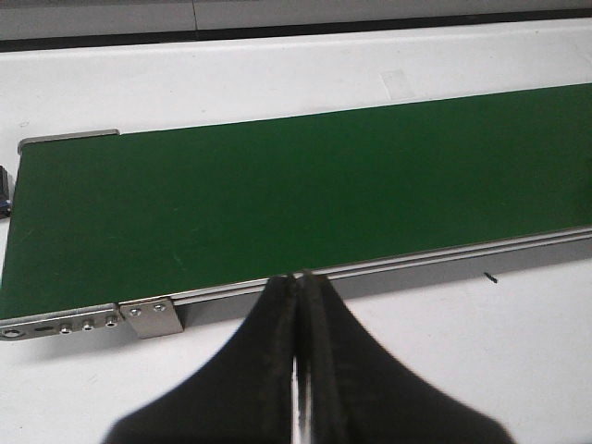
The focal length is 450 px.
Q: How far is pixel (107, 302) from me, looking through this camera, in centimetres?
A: Roughly 30.2 cm.
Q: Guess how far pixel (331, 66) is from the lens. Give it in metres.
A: I'd say 0.548 m.
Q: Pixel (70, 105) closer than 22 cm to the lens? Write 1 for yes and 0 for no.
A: 0
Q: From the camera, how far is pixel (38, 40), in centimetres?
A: Roughly 53.3 cm from the viewpoint.
